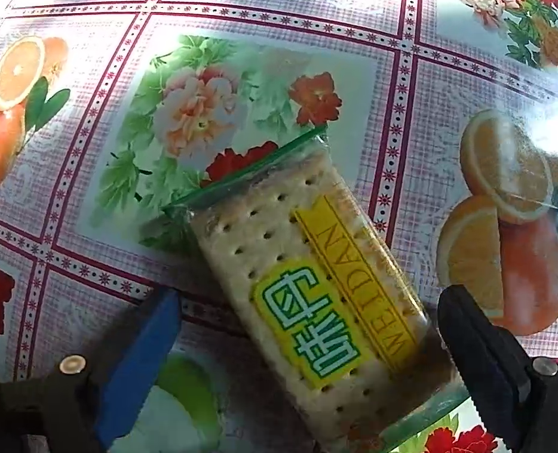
At what distance from the camera does point (x=150, y=39) appear? Tell me briefly.
The range from the camera to point (x=150, y=39) is 5.6 in.
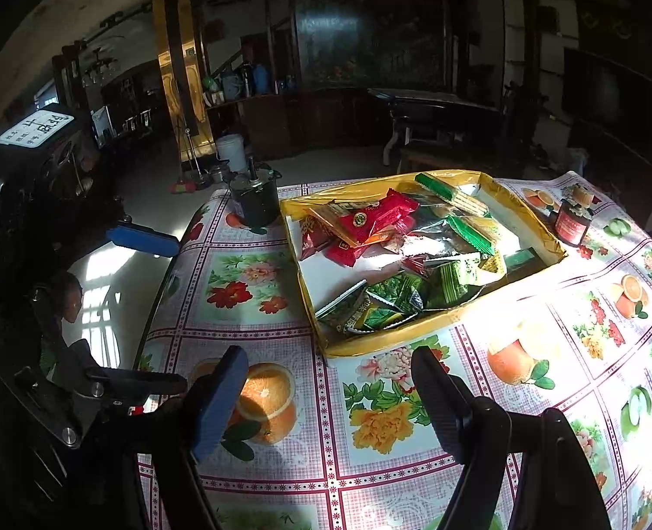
At what distance from the camera does point (x=363, y=128) appear? Tell me briefly.
The range from the camera to point (x=363, y=128) is 105.5 in.
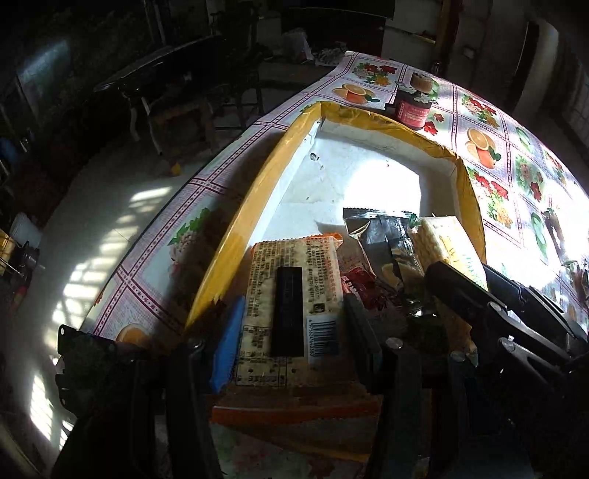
At what distance from the camera does point (x=327, y=274) appear? Tell me briefly.
The range from the camera to point (x=327, y=274) is 4.9 in.
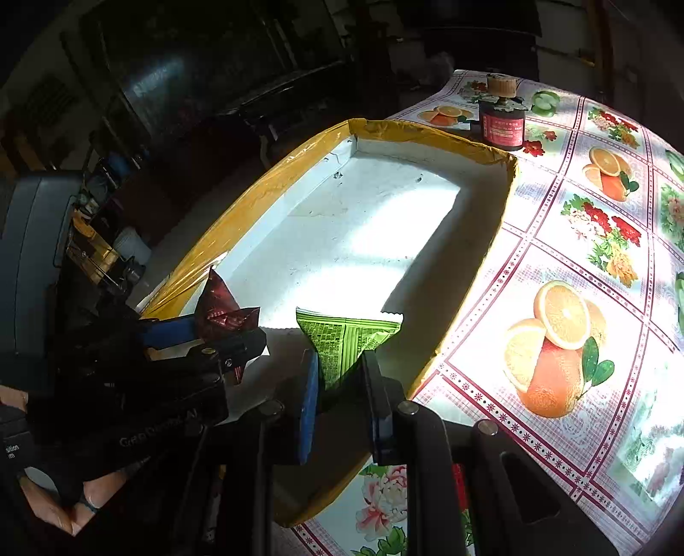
At what distance from the camera does point (x=243, y=175) appear? Tell me briefly.
The range from the camera to point (x=243, y=175) is 91.0 in.
